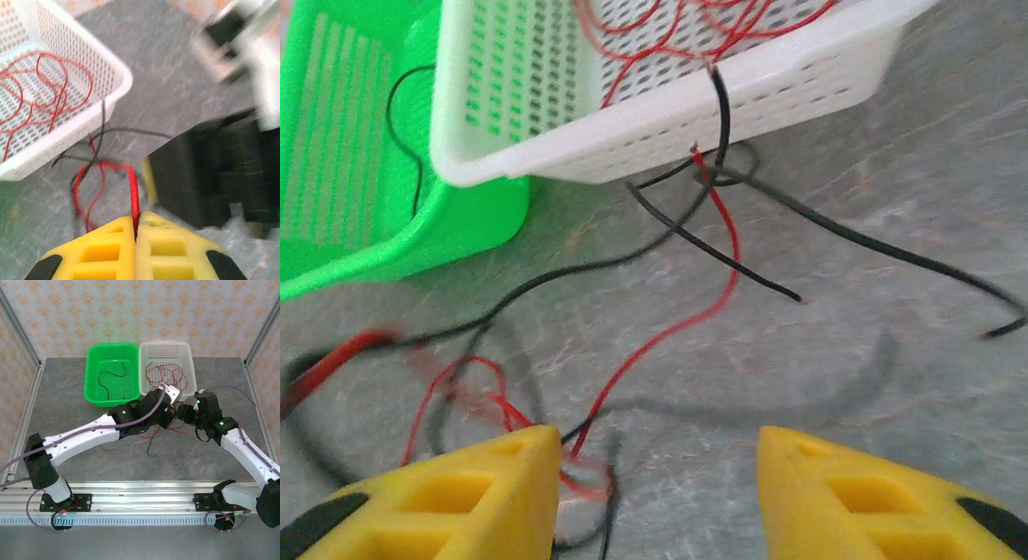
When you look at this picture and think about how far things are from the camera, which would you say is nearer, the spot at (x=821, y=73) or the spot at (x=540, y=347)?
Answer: The spot at (x=821, y=73)
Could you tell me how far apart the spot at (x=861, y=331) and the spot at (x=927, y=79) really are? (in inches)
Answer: 5.3 inches
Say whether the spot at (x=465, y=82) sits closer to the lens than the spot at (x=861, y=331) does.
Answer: No
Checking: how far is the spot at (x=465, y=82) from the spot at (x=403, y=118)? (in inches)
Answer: 10.5 inches
